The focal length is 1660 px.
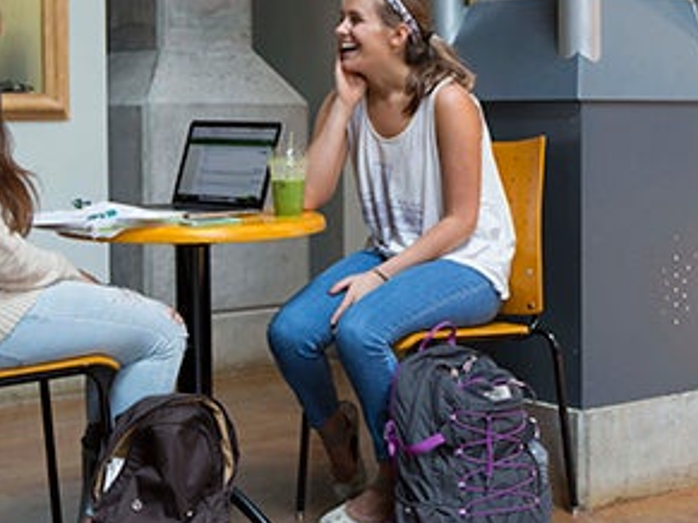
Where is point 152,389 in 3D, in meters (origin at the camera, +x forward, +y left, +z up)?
(3.76, 0.44, -0.29)

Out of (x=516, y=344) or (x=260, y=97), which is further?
(x=260, y=97)

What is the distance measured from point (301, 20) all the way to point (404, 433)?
17.8 feet

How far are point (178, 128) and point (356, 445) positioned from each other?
2.56 metres

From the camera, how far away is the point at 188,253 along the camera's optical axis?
13.3 ft

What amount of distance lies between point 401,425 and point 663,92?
1324 millimetres

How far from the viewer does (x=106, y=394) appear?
3759mm

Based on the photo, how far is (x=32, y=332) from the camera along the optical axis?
3572 millimetres

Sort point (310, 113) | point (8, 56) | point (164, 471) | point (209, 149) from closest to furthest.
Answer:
point (164, 471) → point (209, 149) → point (8, 56) → point (310, 113)

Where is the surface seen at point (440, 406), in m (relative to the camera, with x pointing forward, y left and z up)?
(3.75, -0.21, -0.33)

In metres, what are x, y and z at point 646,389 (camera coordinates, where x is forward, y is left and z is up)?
(4.53, -0.81, -0.35)

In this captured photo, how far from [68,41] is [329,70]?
2.79 metres

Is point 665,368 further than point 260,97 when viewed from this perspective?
No

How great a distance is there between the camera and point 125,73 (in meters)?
6.92

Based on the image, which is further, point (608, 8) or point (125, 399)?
point (608, 8)

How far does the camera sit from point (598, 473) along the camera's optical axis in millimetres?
4413

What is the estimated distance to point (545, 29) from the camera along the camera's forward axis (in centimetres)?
454

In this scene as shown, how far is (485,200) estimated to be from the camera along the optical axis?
417 centimetres

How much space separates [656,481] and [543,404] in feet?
1.25

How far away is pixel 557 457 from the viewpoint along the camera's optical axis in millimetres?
4486

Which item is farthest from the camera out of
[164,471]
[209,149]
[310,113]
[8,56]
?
[310,113]

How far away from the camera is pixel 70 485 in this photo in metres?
4.83

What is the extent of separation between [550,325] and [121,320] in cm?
132
